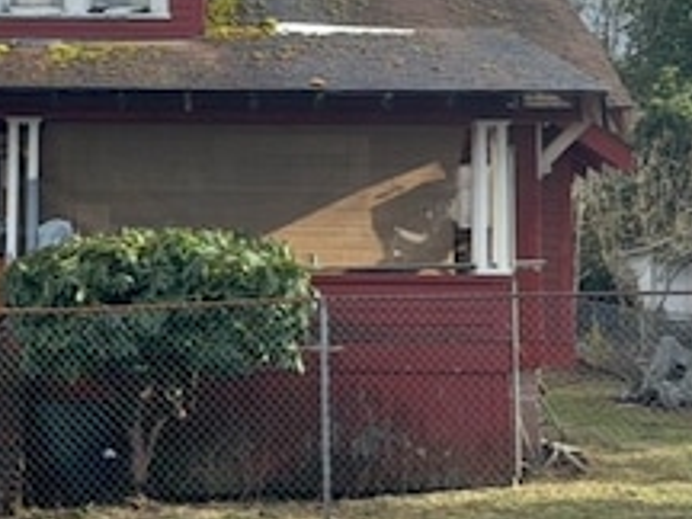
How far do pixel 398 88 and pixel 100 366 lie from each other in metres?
4.39

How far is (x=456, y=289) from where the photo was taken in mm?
15069

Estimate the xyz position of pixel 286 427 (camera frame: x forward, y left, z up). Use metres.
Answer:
(14.42, 0.54, -1.51)

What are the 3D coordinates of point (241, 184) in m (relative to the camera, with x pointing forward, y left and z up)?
(16.22, 1.06, 0.76)

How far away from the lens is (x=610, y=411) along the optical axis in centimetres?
2269

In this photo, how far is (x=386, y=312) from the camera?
1473cm

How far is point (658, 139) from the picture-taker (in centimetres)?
3879

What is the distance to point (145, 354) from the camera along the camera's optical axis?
12937 millimetres

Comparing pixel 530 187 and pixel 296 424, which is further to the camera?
pixel 530 187

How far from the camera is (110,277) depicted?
514 inches

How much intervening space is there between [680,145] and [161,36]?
78.8 feet

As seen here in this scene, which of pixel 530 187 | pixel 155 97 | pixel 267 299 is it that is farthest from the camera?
pixel 530 187

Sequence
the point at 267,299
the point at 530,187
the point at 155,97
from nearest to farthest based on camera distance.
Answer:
the point at 267,299
the point at 155,97
the point at 530,187

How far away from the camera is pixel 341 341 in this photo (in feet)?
47.9

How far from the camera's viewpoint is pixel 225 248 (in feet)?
43.9

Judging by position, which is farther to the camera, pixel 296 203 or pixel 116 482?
pixel 296 203

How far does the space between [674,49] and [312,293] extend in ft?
92.5

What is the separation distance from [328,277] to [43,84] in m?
3.28

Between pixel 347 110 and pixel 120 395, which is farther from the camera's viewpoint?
pixel 347 110

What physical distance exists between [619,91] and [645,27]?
2239 cm

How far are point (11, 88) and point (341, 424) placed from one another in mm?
4465

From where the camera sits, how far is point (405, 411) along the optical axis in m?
14.7

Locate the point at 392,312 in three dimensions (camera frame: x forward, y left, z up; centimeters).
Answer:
(1474, -41, -48)
